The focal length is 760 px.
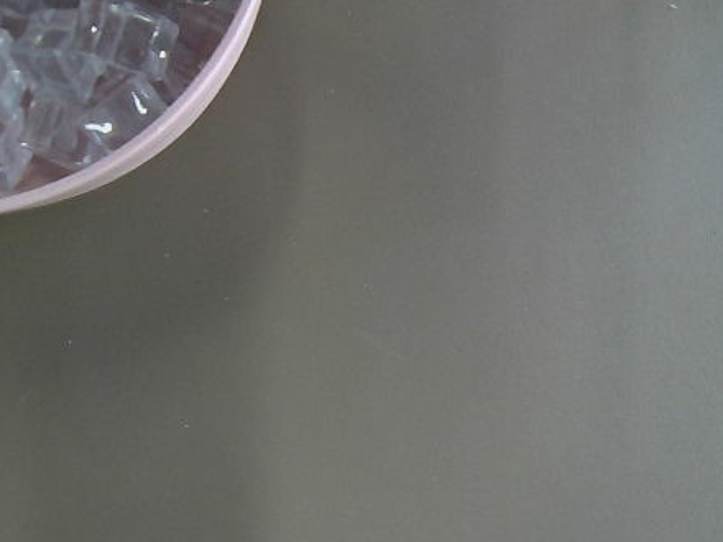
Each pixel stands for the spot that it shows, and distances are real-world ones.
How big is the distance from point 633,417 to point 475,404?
0.215ft

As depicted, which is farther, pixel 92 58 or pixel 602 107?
pixel 602 107

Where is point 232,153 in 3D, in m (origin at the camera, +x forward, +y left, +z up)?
(0.313, 0.052, 0.047)

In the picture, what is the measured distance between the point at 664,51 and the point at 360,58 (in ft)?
0.412

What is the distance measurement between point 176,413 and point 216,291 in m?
0.051

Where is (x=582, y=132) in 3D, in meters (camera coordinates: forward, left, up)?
(0.311, -0.091, 0.057)

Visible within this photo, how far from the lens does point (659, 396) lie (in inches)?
12.02

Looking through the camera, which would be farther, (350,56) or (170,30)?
(350,56)

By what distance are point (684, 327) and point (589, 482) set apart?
0.075 meters

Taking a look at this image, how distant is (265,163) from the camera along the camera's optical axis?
0.313 meters

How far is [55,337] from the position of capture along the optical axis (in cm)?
31.0

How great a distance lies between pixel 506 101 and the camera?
12.31 inches

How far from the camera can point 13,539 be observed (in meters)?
0.306

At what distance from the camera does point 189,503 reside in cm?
30.6

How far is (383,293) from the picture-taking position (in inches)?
12.18

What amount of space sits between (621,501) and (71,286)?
0.240 metres

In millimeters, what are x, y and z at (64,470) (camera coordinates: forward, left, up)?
(308, 119, -80)

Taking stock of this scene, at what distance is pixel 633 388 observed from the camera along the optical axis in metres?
0.306

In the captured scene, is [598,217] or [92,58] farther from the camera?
[598,217]

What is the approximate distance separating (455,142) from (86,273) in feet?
0.519

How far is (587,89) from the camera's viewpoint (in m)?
0.312
